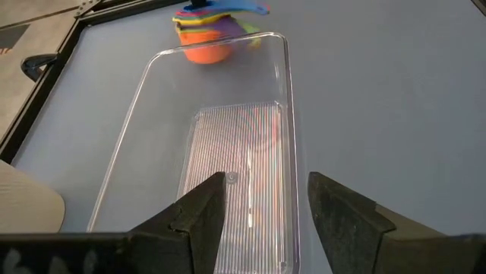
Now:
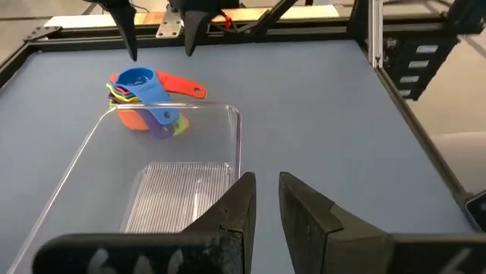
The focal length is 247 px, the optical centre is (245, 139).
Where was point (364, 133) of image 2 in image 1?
[436, 49]
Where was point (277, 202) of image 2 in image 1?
[335, 133]
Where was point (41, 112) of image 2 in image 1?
[100, 78]
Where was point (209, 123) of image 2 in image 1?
[254, 56]
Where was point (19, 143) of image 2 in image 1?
[88, 107]
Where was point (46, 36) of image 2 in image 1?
[92, 10]
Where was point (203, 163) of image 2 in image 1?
[253, 104]
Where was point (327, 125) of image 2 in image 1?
[388, 48]
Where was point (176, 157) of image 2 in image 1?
[225, 101]
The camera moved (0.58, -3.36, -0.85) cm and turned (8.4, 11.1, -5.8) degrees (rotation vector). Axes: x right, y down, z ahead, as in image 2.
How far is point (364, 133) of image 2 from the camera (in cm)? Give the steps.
Same point in image 1: (436, 49)
Lens distortion: small
With the camera's turn undone = (436, 49) rotated by (-8.4, -11.1, 5.8) degrees = (369, 110)
Disparity in y = 110 - 133 = -23 px
Pixels from centre = 110 - 139 = -29 px
Depth = (focal length * move down - pixels from centre * move ahead) / disparity = (247 * (-3.36) - (-29) * (-0.85)) / (-23) = (-829.92 - 24.65) / (-23) = -854.57 / (-23) = 37.2 cm
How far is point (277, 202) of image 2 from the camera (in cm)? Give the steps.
Same point in image 1: (335, 133)
Lens distortion: small
With the camera's turn undone = (335, 133) rotated by (-8.4, -11.1, 5.8) degrees = (283, 175)
Disparity in y = 175 - 202 = -27 px
Pixels from centre = 175 - 139 = 36 px
Depth = (focal length * move down - pixels from centre * move ahead) / disparity = (247 * (-3.36) - 36 * (-0.85)) / (-27) = (-829.92 - (-30.6)) / (-27) = -799.32 / (-27) = 29.6 cm
